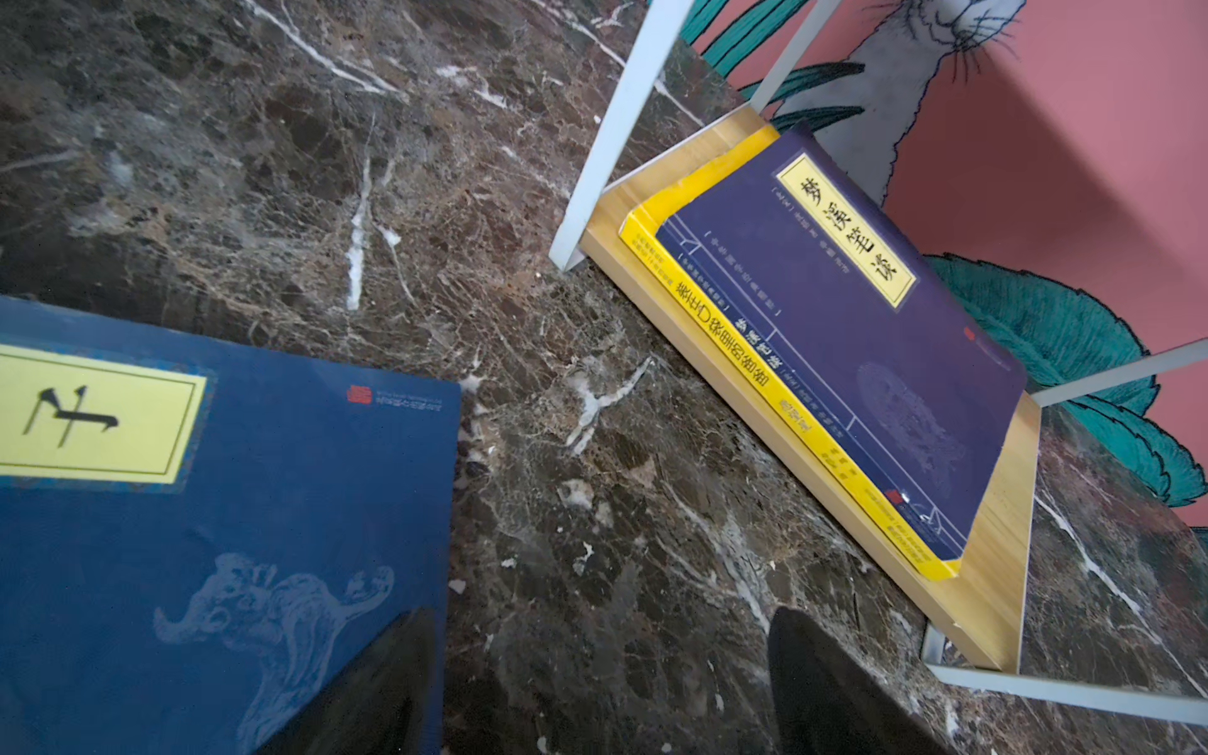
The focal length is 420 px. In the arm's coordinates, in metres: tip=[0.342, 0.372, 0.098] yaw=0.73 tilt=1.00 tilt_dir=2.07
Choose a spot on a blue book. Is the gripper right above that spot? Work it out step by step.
Blue book: pixel (228, 523)
Going straight down, the gripper lands at: (522, 635)
Gap right in the picture ≈ -0.091 m
Gap up in the picture ≈ 0.027 m
Picture right, in the arm's axes = (cos(yaw), sin(yaw)) = (cos(0.73), sin(0.73)) = (0.745, 0.667)
Picture up, in the arm's axes = (-sin(yaw), cos(yaw)) = (-0.667, 0.745)
Move = gap right × picture right + gap up × picture up = -0.091 × (0.745, 0.667) + 0.027 × (-0.667, 0.745) = (-0.086, -0.041) m
New position = tip + move = (0.342, 0.372) + (-0.086, -0.041) = (0.256, 0.331) m
Distance to move = √((-0.086)² + (-0.041)²) = 0.095 m
Lined up (within 0.02 m)? 0.095 ≥ 0.02, so no
